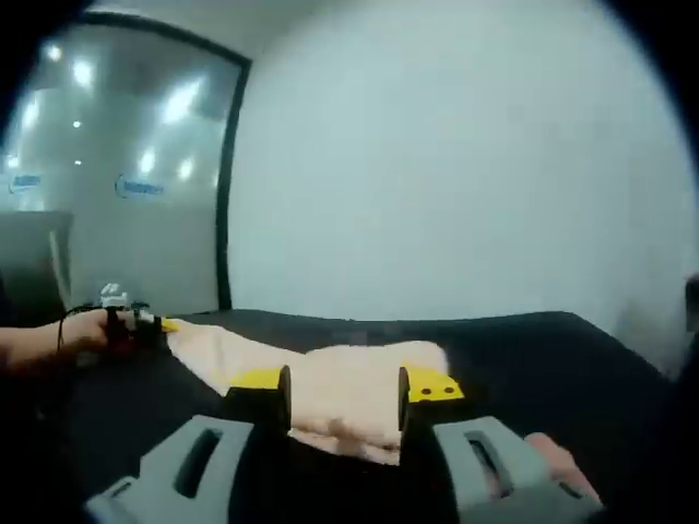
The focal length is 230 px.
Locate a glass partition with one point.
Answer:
[120, 186]

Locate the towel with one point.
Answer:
(328, 366)

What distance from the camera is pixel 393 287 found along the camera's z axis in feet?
1.940

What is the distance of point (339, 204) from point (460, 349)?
0.513 meters

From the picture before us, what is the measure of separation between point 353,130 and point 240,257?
691 mm

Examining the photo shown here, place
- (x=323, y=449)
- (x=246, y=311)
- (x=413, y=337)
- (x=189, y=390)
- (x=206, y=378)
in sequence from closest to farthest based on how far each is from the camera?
(x=323, y=449), (x=189, y=390), (x=206, y=378), (x=413, y=337), (x=246, y=311)

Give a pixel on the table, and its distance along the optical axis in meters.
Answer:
[524,349], 0.256 meters

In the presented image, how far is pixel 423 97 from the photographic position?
1.696 ft

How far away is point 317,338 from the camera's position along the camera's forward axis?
1.557 ft

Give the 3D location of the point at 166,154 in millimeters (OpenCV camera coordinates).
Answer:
(-831, -487, 723)

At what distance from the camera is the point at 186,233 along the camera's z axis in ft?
2.776

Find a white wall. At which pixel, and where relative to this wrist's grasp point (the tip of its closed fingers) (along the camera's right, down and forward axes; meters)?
[437,164], offset (0.213, -0.299, 0.387)

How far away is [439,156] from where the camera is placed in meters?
0.510

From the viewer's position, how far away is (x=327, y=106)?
69.5cm

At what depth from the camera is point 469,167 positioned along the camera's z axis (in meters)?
0.471

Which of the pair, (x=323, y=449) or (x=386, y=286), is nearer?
(x=323, y=449)

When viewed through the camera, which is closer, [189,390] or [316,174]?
[189,390]

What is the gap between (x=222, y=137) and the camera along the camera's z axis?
97.1 cm

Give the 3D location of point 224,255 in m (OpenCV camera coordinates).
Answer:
(-0.586, -0.024, 0.981)

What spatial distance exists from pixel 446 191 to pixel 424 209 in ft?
0.235

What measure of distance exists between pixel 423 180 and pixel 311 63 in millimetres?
793
